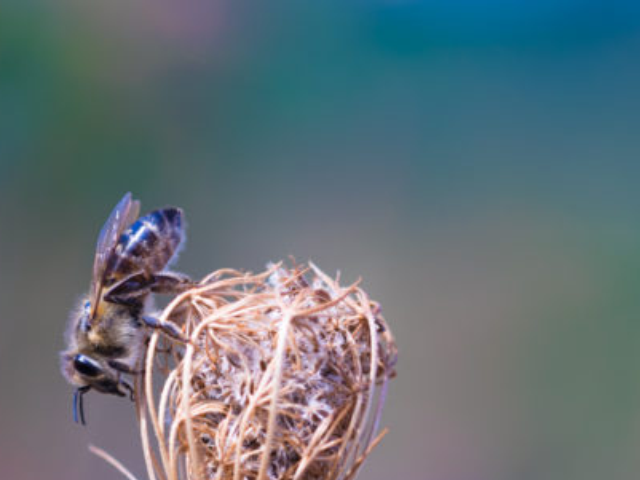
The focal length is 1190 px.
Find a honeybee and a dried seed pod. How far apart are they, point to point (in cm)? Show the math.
Honeybee: at (122, 300), depth: about 8.2 cm
Dried seed pod: at (259, 431), depth: about 7.4 cm
Offset in the image plane: about 1.3 cm
Depth offset = 8.2 - 7.4 = 0.8 cm
Distance = sqrt(offset in the image plane^2 + depth offset^2) = sqrt(1.3^2 + 0.8^2) = 1.5 cm
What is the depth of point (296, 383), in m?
0.075
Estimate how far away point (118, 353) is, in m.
0.082
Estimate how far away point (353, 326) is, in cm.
7.8
